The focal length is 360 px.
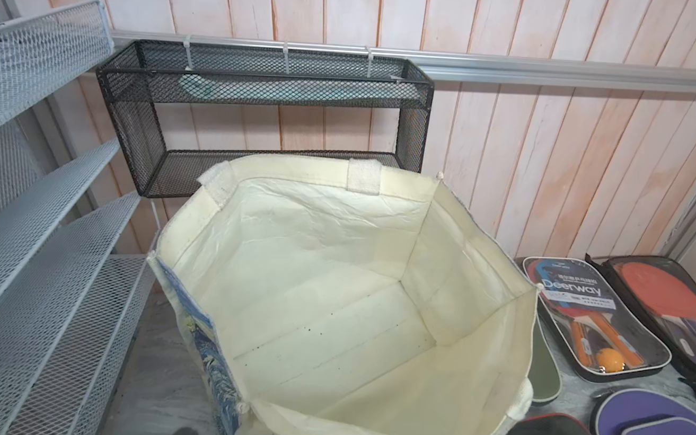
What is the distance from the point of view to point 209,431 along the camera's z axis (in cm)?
46.0

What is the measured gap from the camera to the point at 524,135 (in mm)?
602

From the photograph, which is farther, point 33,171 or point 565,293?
point 565,293

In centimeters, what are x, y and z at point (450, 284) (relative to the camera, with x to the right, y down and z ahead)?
(12.1, 7.5, 40.7)

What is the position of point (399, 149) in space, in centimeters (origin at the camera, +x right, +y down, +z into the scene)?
(7.6, -9.1, 51.4)

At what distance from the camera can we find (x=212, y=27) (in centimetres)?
47.6

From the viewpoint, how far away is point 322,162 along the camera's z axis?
38.1 cm

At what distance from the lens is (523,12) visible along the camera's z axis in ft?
1.655

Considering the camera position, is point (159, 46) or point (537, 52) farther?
point (537, 52)

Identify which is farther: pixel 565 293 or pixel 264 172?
pixel 565 293

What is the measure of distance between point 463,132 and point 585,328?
0.364 meters

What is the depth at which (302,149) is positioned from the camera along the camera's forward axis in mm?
570

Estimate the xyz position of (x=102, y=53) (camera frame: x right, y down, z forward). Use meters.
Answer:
(-0.234, -0.147, 0.372)

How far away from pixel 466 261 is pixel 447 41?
1.037ft

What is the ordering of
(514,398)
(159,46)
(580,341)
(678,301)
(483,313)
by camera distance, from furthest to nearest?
(678,301), (580,341), (159,46), (483,313), (514,398)

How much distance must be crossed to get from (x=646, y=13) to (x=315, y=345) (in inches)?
26.35

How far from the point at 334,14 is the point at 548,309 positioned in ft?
1.785

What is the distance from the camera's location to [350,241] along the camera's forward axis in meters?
0.442

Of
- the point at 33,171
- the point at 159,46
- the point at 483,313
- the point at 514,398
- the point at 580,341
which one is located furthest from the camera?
the point at 580,341

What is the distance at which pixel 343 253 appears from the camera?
0.457 metres

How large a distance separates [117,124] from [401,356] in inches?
16.19

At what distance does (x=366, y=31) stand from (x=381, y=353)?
1.355ft

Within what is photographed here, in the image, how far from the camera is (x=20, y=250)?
0.286 metres
